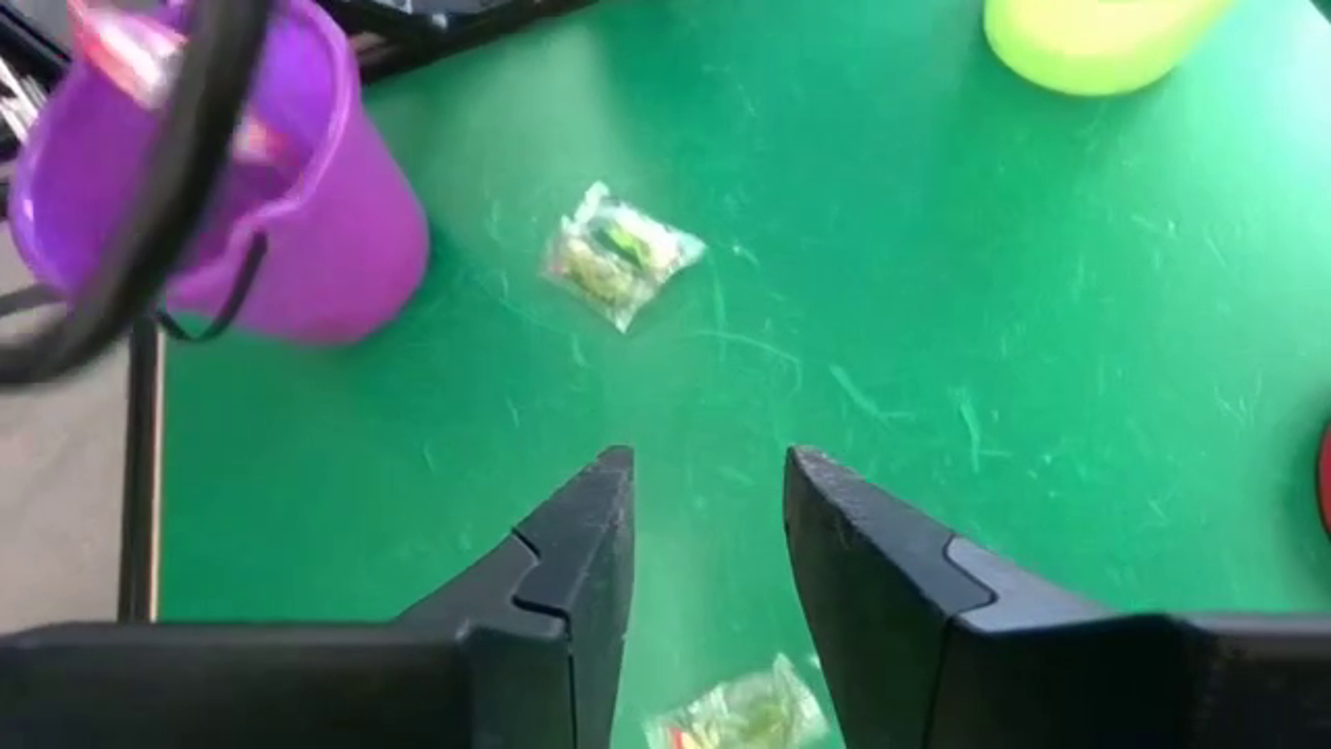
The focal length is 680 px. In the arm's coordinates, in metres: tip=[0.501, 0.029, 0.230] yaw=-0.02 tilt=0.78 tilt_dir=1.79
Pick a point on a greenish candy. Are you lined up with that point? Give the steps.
Greenish candy: at (733, 714)
Spot straight below the gripper: (800, 593)
Offset right in the picture ≈ -0.032 m
Offset up in the picture ≈ -0.052 m
Picture right, in the arm's axes = (cos(yaw), sin(yaw)) = (cos(-0.02), sin(-0.02)) = (1.000, -0.020)
Picture up, in the arm's axes = (-sin(yaw), cos(yaw)) = (0.020, 1.000)
Move = offset right · picture right + offset up · picture up = -0.032 · (1.000, -0.020) + (-0.052) · (0.020, 1.000) = (-0.033, -0.051) m
Goal = tip + move = (0.501, 0.029) + (-0.033, -0.051) = (0.468, -0.022) m
Distance to move = √((-0.033)² + (-0.051)²) = 0.061 m
Lined up (within 0.02 m)? 0.061 ≥ 0.02, so no
